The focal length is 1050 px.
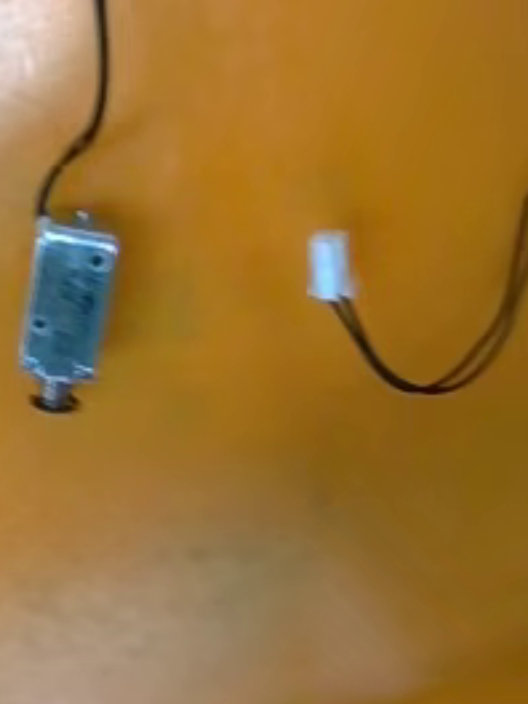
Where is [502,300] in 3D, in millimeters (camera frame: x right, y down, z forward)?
(35, -8, 153)

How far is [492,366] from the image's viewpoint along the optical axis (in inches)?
6.17

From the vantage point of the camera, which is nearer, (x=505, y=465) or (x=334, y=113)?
(x=334, y=113)

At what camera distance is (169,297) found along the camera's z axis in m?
0.151

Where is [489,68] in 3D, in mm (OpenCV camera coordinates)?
(30, -38, 141)

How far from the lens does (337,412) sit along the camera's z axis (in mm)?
159

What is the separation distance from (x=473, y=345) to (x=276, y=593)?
0.168ft

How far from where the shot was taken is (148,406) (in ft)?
0.517

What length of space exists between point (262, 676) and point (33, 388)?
63mm

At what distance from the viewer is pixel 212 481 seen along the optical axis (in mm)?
162

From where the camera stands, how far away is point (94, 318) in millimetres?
140

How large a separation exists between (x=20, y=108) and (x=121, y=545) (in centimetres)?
6.9

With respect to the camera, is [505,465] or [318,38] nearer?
[318,38]

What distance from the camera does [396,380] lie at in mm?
157

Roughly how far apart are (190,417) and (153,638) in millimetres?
40

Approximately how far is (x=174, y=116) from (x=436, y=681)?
4.03 inches

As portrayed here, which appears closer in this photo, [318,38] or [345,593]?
[318,38]

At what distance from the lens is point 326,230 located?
14.8 centimetres

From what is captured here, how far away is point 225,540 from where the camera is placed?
0.546 ft

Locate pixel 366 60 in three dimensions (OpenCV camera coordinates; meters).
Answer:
(0.014, -0.039, 0.140)
